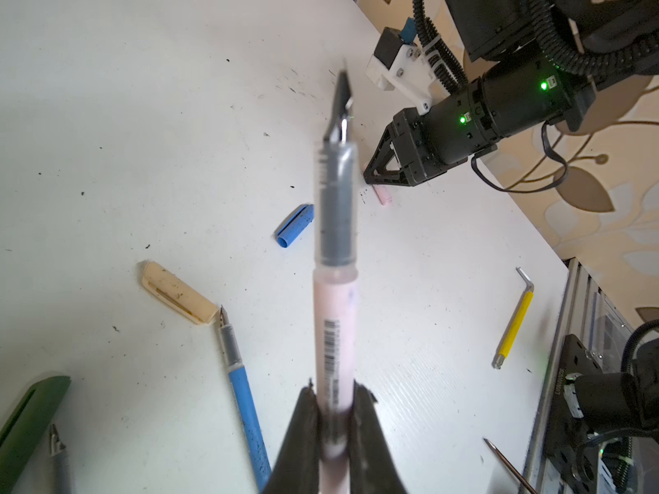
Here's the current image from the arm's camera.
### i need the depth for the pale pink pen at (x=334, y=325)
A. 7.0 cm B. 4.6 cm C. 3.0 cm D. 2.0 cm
A. 7.0 cm

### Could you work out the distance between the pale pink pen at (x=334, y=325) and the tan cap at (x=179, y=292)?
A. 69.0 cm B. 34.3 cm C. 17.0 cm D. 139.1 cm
C. 17.0 cm

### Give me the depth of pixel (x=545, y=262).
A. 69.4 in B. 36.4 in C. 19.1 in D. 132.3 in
C. 19.1 in

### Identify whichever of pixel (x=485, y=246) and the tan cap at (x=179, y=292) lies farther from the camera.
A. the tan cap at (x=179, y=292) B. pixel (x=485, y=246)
B. pixel (x=485, y=246)

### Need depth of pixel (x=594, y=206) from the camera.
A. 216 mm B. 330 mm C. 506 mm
C. 506 mm

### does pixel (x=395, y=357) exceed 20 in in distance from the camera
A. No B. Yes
A. No

